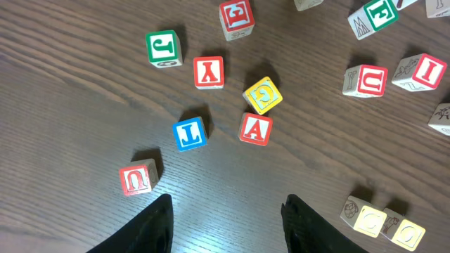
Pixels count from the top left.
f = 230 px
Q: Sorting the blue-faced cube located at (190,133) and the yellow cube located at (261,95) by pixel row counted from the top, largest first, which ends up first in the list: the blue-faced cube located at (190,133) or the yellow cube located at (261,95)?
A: the blue-faced cube
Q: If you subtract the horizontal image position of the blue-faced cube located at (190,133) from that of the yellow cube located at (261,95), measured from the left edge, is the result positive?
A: yes
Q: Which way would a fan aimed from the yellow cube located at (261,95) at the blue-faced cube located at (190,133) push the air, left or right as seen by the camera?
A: left
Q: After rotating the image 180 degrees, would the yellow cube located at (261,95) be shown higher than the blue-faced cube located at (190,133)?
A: no
